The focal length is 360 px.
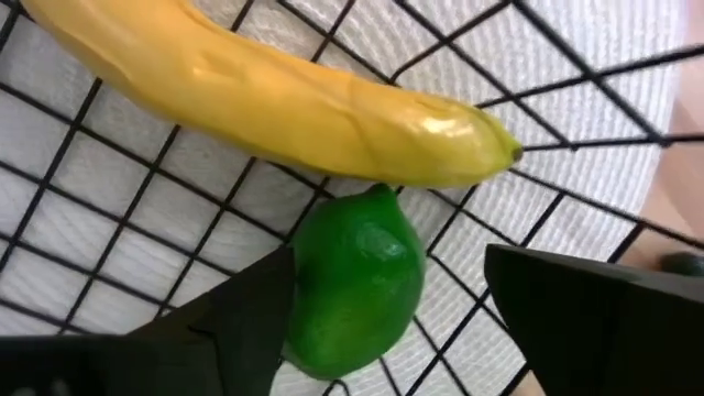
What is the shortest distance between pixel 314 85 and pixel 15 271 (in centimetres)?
13.8

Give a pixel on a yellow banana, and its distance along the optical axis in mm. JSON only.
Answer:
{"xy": [275, 94], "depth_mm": 92}

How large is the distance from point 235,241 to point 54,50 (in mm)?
89

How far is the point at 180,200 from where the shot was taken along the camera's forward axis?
138 mm

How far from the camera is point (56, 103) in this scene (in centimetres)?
12.2

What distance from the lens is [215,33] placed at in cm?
8.9

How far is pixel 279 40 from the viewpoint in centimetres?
12.9

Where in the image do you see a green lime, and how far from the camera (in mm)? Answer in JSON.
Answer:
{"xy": [354, 279], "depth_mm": 105}

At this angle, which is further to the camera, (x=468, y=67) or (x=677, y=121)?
(x=677, y=121)

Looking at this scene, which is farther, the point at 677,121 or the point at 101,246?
the point at 677,121

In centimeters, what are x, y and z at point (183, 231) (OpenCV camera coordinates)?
(-7.0, 1.3, 14.1)

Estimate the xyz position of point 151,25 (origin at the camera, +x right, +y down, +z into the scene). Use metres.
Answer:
(-0.050, -0.042, 0.085)

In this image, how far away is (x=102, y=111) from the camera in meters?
0.125

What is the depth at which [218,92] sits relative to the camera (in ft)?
0.295

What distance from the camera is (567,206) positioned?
0.168m

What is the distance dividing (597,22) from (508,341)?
0.154m

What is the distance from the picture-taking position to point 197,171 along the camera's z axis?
136 mm

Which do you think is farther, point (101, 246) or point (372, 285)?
point (101, 246)

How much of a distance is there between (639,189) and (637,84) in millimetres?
51
